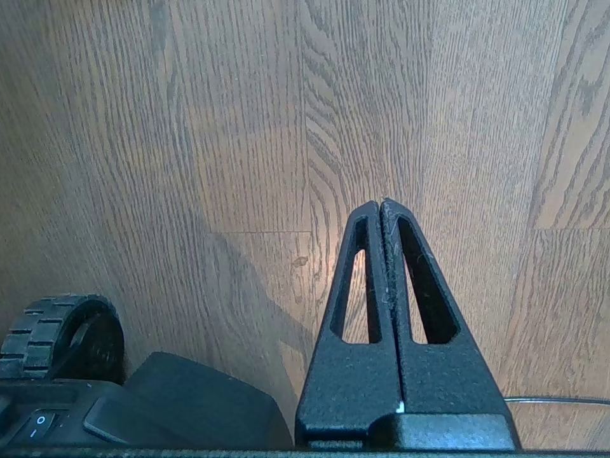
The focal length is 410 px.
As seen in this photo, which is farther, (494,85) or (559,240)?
(559,240)

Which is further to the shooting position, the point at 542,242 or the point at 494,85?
the point at 542,242

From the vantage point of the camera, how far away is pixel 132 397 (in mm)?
371

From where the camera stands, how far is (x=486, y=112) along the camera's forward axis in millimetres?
398

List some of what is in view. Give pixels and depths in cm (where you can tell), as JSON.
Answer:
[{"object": "thin cable", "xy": [607, 402]}, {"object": "base wheel", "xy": [46, 330], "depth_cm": 44.5}]

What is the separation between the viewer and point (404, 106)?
0.407 metres

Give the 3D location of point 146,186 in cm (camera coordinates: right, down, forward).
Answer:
(-17.5, -4.8, 47.6)

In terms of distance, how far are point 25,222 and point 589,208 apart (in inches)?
25.48

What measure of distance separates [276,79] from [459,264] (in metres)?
0.289

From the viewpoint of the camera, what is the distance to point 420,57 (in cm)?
38.7

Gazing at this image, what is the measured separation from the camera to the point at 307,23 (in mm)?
389

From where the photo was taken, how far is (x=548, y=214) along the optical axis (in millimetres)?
432

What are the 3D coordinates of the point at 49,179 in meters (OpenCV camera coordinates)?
(-0.283, -0.055, 0.485)

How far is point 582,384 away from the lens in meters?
0.523

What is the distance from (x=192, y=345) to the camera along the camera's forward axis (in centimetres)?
56.2

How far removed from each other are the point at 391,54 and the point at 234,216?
0.242 m

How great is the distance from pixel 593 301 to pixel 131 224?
564 mm
